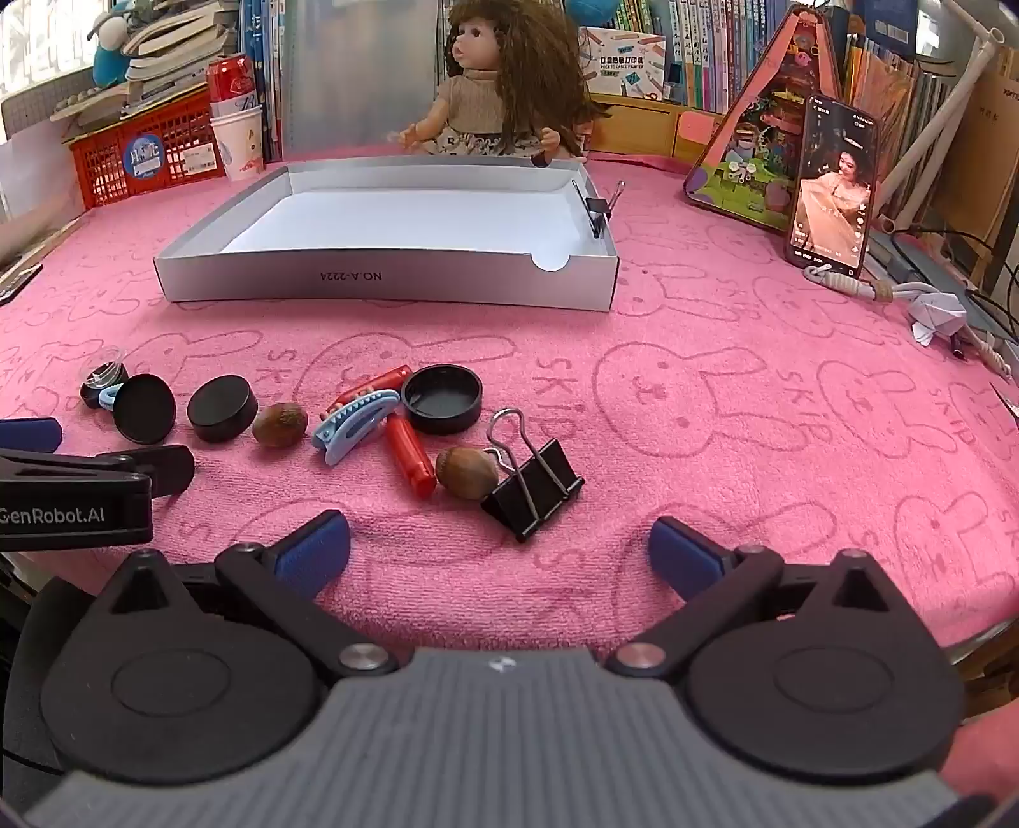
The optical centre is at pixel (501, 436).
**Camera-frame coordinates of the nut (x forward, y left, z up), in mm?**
(160, 12, -23)

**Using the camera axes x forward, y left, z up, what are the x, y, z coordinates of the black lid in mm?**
(200, 25, 2)

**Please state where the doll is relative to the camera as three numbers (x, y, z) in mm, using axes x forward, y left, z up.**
(442, -1, 358)

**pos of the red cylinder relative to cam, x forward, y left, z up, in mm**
(171, 33, -18)

